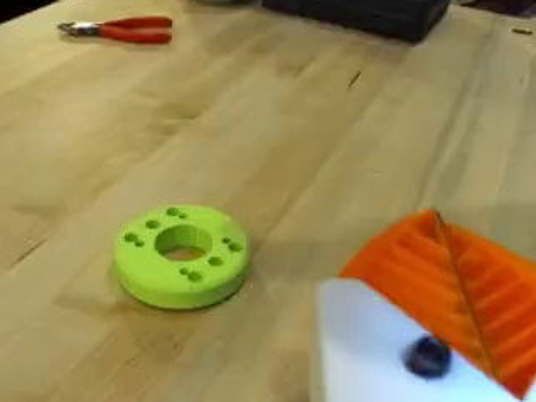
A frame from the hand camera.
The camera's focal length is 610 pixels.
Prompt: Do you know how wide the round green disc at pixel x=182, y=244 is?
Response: 8.5 centimeters.

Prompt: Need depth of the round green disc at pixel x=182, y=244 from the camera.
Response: 41.9 centimeters.

